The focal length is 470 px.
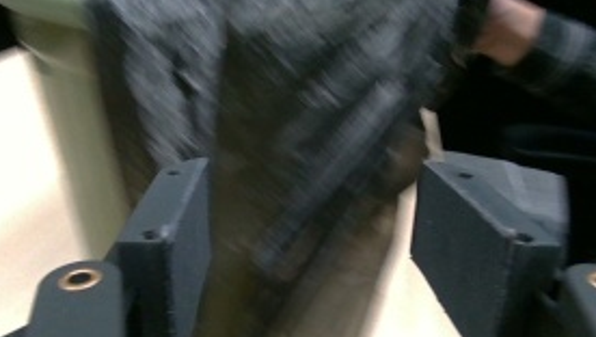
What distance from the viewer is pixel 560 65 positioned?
46.9cm

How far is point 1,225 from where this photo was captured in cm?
34.1

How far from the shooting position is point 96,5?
145mm

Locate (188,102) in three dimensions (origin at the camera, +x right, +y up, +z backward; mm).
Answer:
(-34, 20, -144)

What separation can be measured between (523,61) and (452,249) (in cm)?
44.9

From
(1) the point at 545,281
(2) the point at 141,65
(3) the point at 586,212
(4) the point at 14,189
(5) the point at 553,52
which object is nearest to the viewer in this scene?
(1) the point at 545,281

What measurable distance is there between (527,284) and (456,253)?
15mm

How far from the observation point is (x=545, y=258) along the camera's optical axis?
0.241 ft

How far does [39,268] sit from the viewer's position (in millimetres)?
308

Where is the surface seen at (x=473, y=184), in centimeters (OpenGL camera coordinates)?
(3.4, -0.3, -9.2)

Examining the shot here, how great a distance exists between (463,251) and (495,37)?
43.9cm

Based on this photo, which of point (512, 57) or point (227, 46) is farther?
point (512, 57)

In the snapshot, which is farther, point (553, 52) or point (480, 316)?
point (553, 52)

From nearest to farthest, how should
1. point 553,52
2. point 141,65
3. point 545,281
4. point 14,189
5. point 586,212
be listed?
1. point 545,281
2. point 141,65
3. point 14,189
4. point 553,52
5. point 586,212

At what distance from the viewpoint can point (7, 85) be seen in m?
0.563

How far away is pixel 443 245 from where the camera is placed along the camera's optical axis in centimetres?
9.3

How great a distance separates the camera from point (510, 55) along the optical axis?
0.477m

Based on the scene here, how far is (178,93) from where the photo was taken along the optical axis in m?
0.144

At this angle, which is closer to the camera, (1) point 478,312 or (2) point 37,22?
(1) point 478,312

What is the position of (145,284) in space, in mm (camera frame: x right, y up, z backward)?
(-25, -19, -75)

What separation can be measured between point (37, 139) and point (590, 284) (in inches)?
19.50

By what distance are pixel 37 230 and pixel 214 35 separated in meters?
0.270

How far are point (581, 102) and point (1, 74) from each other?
0.688 meters
